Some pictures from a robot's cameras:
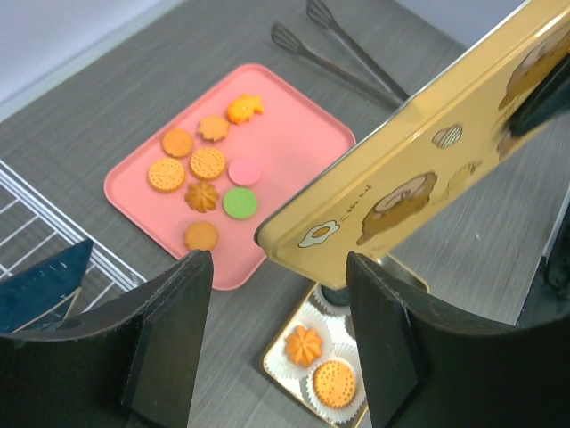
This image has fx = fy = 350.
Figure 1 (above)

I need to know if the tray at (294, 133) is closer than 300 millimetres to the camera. no
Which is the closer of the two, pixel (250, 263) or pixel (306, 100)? pixel (250, 263)
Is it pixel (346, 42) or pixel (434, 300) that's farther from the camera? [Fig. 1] pixel (346, 42)
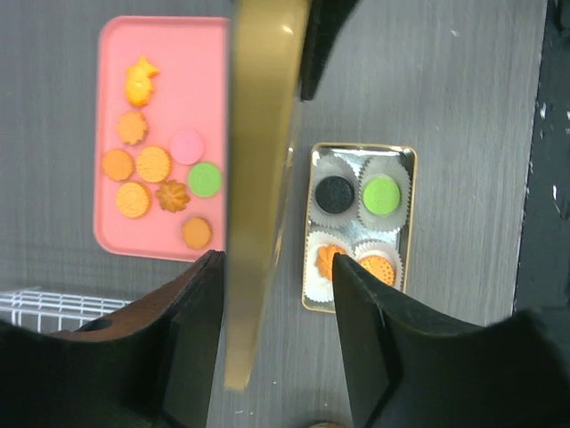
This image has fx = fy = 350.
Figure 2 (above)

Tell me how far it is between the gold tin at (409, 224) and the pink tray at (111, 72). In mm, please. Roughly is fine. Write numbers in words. four hundred twenty-one millimetres
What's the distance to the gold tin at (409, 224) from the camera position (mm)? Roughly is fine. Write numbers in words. three hundred ninety-three millimetres
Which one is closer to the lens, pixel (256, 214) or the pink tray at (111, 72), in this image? pixel (256, 214)
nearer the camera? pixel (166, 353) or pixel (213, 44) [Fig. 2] pixel (166, 353)
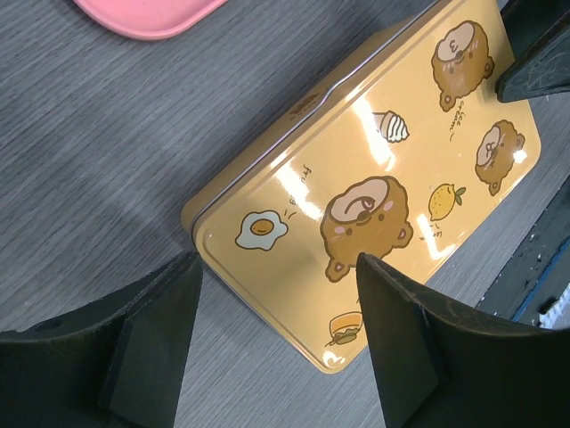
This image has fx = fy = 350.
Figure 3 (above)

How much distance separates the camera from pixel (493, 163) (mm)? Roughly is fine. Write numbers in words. two hundred millimetres
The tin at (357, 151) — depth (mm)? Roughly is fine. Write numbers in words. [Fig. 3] one hundred sixty-five millimetres
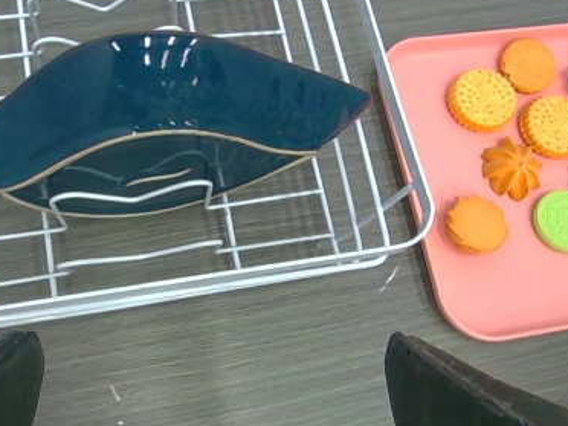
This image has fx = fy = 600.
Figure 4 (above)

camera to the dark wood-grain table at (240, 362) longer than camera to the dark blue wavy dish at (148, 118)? yes
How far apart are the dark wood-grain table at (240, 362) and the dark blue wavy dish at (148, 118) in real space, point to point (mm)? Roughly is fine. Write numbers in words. one hundred sixty-six millimetres
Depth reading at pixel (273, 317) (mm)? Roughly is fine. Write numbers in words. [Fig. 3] one hundred sixty-six millimetres
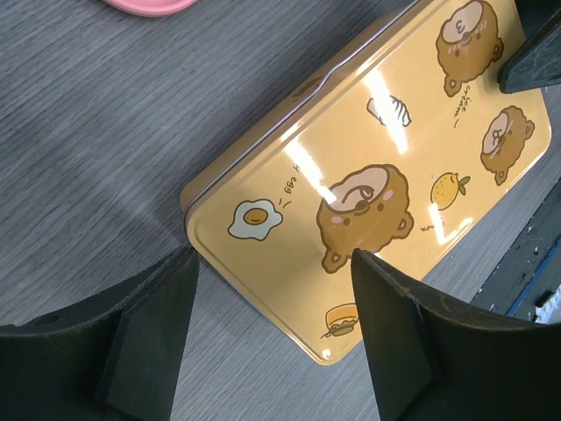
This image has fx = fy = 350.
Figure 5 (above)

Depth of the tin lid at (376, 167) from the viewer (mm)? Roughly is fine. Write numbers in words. one hundred sixty-three millimetres
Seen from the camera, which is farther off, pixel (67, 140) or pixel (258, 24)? pixel (258, 24)
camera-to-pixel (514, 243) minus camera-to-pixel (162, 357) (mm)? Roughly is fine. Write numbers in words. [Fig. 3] two hundred forty-two millimetres
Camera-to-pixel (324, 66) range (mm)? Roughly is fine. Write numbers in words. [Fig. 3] two hundred nineteen millimetres
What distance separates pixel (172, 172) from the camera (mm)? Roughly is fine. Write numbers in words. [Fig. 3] one hundred eighty-six millimetres
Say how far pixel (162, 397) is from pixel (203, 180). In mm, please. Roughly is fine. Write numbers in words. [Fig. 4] one hundred thirty-one millimetres
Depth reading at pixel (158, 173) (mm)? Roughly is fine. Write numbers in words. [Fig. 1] four hundred forty-five millimetres
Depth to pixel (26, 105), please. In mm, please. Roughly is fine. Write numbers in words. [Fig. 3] one hundred fifty-four millimetres
